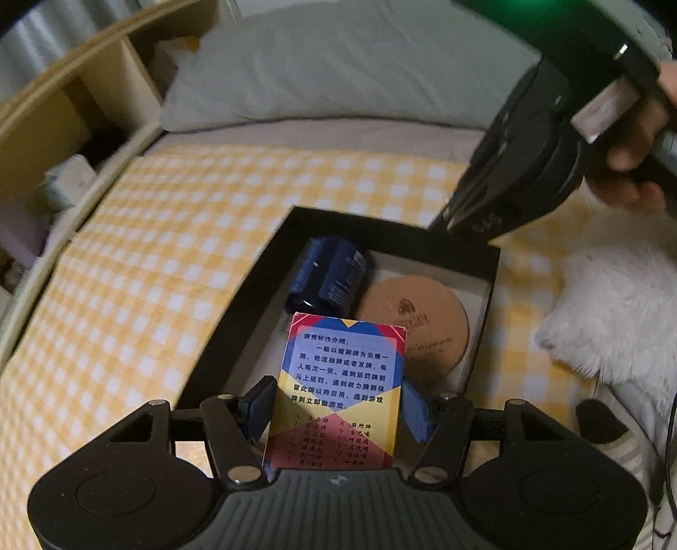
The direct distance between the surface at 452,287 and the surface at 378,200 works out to 0.138 m.
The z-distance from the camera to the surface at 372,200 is 0.336 m.
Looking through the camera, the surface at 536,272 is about 0.247 m away.
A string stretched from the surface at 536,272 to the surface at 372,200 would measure 0.189 m.
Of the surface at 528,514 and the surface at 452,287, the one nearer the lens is the surface at 528,514.
